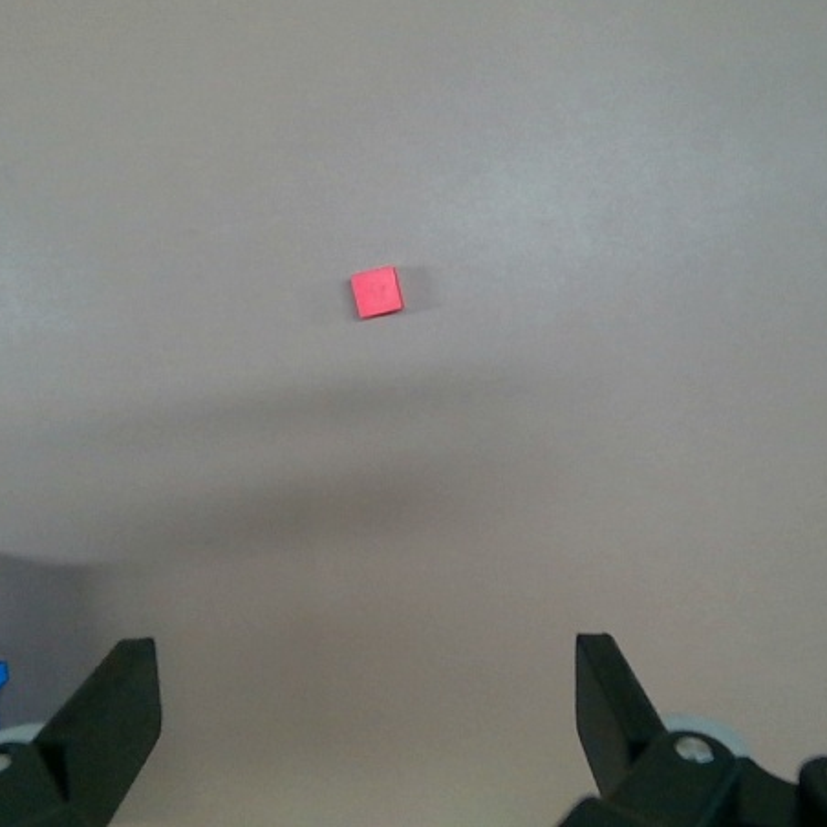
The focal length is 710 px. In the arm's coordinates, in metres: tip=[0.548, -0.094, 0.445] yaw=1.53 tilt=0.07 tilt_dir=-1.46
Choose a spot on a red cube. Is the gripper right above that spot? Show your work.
Red cube: pixel (375, 286)
Spot straight below the gripper: (435, 394)
Gap right in the picture ~ -0.046 m
Gap up in the picture ~ 0.090 m
Picture right, in the arm's axes = (cos(yaw), sin(yaw)) = (cos(1.53), sin(1.53)) = (0.041, 0.999)
Picture up, in the arm's axes = (-sin(yaw), cos(yaw)) = (-0.999, 0.041)
Move = gap right * picture right + gap up * picture up = -0.046 * (0.041, 0.999) + 0.090 * (-0.999, 0.041) = (-0.092, -0.042) m
New position = tip + move = (0.548, -0.094) + (-0.092, -0.042) = (0.456, -0.136) m
Length of the move = sqrt((-0.092)**2 + (-0.042)**2) = 0.101 m
Lined up (within 0.02 m)? 0.101 >= 0.02, so no
